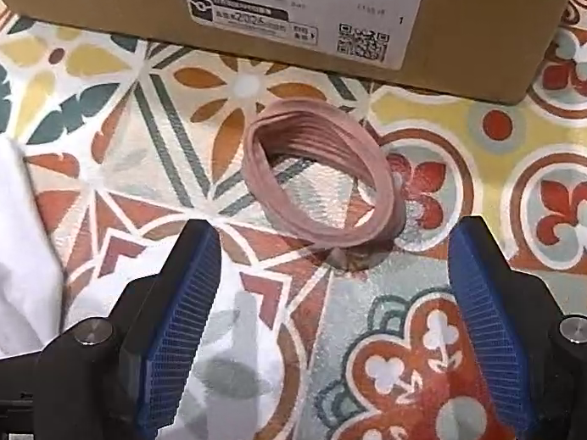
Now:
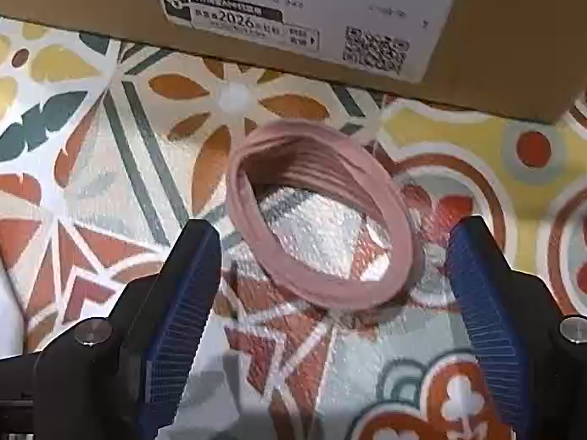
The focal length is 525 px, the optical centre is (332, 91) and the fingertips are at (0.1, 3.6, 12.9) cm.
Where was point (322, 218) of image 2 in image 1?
[321, 182]
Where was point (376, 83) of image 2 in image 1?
[364, 72]
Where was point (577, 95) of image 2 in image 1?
[534, 81]
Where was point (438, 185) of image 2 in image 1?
[416, 154]
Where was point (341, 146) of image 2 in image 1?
[337, 119]
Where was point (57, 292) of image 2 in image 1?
[94, 251]
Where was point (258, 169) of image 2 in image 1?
[269, 140]
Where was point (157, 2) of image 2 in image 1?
[184, 5]
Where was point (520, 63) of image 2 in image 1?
[478, 50]
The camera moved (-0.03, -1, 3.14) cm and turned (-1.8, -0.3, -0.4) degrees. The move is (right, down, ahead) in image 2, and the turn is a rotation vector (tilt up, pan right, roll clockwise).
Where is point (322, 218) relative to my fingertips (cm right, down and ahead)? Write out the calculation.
Same point in image 1: (321, 182)
Lens distortion: small
Without the rotation = (321, 182) rotated by (1.8, 0.3, 0.4) degrees = (323, 165)
Shift in y = 165 - 218 = -53 px
Pixels from centre = 165 - 91 = 74 px
Depth = (focal length * move down - pixels from centre * move ahead) / shift = (525 * (-1) - 74 * 3.14) / (-53) = (-525 - 232.36) / (-53) = -757.36 / (-53) = 14.3 cm
Right of the camera = (x - centre x) * depth / focal length = (322 - 332) * 14.3 / 525 = -0.3 cm
Down from the camera = (y - centre y) * depth / focal length = (218 - 91) * 14.3 / 525 = 3.5 cm
From the fingertips = (right, down, depth) - fingertips = (-0.3, 3.5, 14.3) - (0.1, 3.6, 12.9) = (-0.4, -0.1, 1.4) cm
Would the fingertips close on that exact spot? maybe
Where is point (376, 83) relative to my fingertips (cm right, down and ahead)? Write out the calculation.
Same point in image 1: (364, 72)
Lens distortion: small
Without the rotation = (364, 72) rotated by (1.8, 0.3, 0.4) degrees = (367, 56)
Shift in y = 56 - 83 = -27 px
Pixels from centre = 56 - 91 = -35 px
Depth = (focal length * move down - pixels from centre * move ahead) / shift = (525 * (-1) - (-35) * 3.14) / (-27) = (-525 - (-109.9)) / (-27) = -415.1 / (-27) = 15.4 cm
Right of the camera = (x - centre x) * depth / focal length = (376 - 332) * 15.4 / 525 = 1.3 cm
Down from the camera = (y - centre y) * depth / focal length = (83 - 91) * 15.4 / 525 = -0.2 cm
From the fingertips = (right, down, depth) - fingertips = (1.3, -0.2, 15.4) - (0.1, 3.6, 12.9) = (1.2, -3.8, 2.5) cm
Would the fingertips close on that exact spot? no
